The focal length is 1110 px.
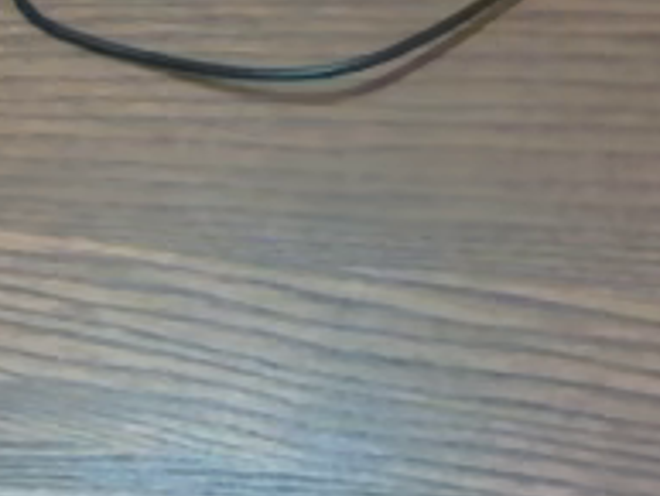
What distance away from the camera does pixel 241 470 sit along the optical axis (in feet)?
1.171

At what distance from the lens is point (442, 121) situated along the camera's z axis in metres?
0.424

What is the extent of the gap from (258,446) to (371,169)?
110mm

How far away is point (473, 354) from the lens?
1.261ft

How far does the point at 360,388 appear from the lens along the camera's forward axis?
374 millimetres

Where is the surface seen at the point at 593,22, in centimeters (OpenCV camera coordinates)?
(9.5, -8.6, 45.1)

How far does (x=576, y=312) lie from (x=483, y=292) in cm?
2.9

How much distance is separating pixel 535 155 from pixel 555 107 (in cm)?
2.3

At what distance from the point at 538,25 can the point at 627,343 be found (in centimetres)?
12.9

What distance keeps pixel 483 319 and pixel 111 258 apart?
0.125 meters

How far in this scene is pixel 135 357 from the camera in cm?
36.9

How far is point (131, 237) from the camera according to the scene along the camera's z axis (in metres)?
0.388

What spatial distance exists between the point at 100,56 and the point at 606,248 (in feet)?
0.631

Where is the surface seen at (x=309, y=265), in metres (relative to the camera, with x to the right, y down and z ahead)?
(-0.009, 0.006, 0.391)

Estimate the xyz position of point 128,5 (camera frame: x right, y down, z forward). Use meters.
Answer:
(-0.080, -0.097, 0.434)

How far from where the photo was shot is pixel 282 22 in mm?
436

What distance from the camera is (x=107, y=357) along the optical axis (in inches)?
14.46

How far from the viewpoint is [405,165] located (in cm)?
41.3
